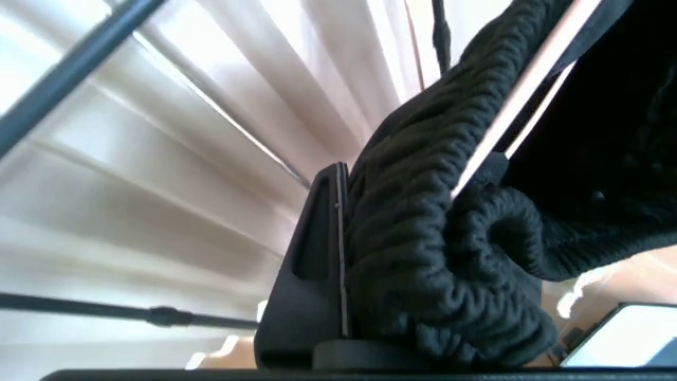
the spot at <642, 265> observed depth (m): 1.079
the spot at <653, 275> behind the spot at <622, 330> (depth) (m): 0.221
line length the spot at <181, 321> to the spot at <642, 265> (m): 1.323
